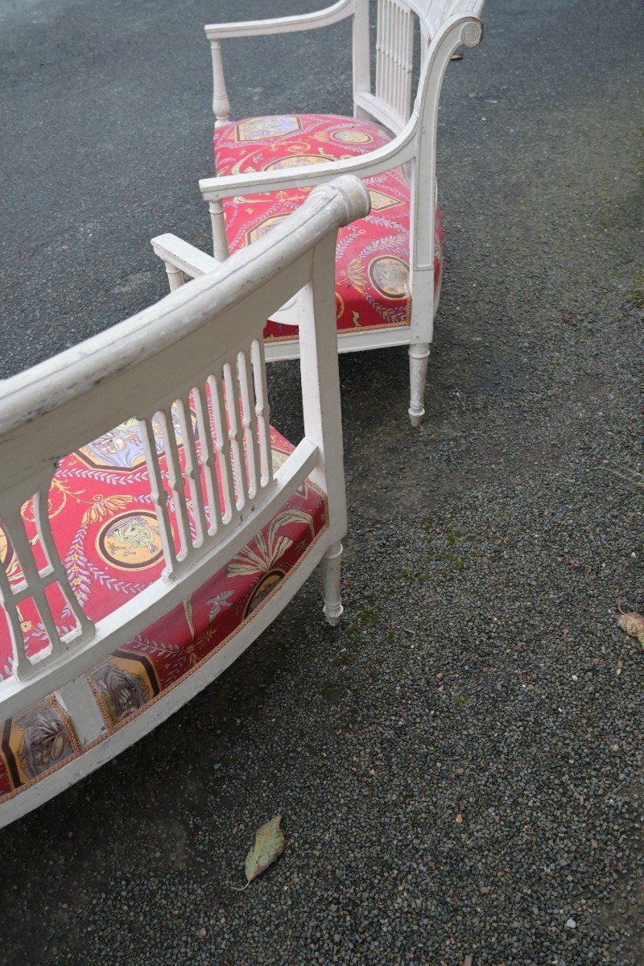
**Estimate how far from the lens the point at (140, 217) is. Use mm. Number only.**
4040

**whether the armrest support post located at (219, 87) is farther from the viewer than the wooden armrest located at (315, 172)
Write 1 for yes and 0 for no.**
1

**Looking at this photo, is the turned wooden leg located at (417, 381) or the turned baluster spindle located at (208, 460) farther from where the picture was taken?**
turned wooden leg

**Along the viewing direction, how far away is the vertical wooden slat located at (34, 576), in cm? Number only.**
183.1

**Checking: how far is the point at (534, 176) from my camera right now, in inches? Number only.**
163.0

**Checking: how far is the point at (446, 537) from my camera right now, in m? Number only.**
2.848

